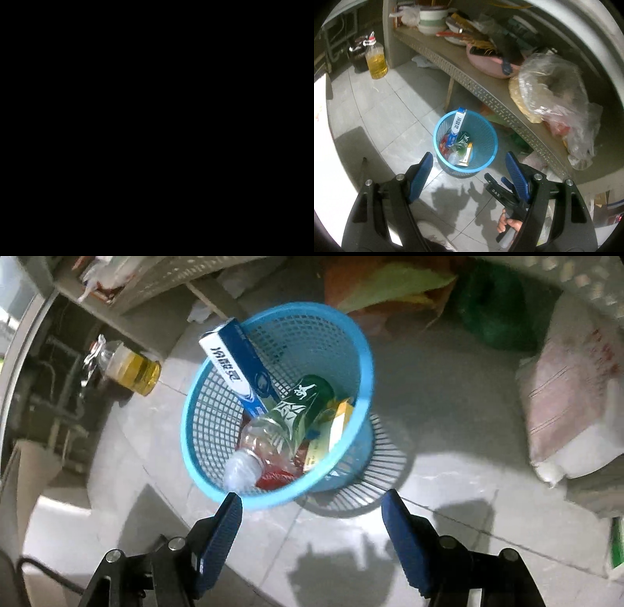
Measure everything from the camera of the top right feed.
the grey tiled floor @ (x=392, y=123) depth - 59 cm
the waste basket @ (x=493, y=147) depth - 47 cm
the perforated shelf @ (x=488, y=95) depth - 38 cm
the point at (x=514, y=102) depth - 38 cm
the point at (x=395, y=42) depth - 59 cm
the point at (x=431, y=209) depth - 45 cm
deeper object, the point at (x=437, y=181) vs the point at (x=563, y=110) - the point at (x=437, y=181)
